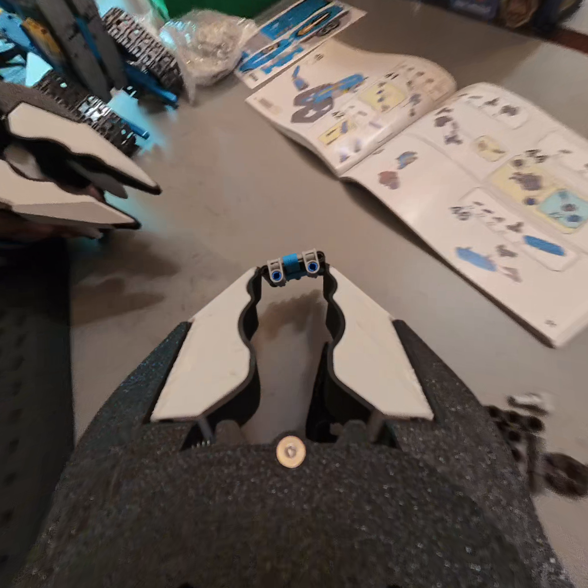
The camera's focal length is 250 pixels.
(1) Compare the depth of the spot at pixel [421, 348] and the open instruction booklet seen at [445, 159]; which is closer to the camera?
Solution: The spot at pixel [421, 348]
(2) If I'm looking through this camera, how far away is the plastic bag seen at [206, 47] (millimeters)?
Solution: 297 mm
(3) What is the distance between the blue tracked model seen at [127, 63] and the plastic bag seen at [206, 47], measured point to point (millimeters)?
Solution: 113 mm
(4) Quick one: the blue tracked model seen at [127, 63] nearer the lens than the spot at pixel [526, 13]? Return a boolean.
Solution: False
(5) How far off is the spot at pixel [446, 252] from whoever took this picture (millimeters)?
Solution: 163 mm
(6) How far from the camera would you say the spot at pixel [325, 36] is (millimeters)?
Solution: 308 mm
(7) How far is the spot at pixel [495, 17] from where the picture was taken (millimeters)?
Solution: 232 mm
